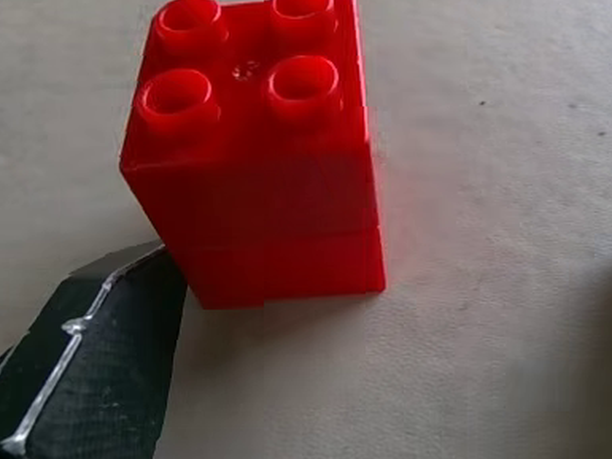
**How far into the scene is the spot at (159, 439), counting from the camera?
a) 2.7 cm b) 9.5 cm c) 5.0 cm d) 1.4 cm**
b

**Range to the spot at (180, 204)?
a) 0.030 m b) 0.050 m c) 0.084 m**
c

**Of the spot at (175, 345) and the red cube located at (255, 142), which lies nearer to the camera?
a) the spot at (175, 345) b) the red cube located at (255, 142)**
b

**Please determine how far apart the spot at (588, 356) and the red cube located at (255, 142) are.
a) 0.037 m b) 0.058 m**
b

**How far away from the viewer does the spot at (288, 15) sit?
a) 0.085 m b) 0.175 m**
a

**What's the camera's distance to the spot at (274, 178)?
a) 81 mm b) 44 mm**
a

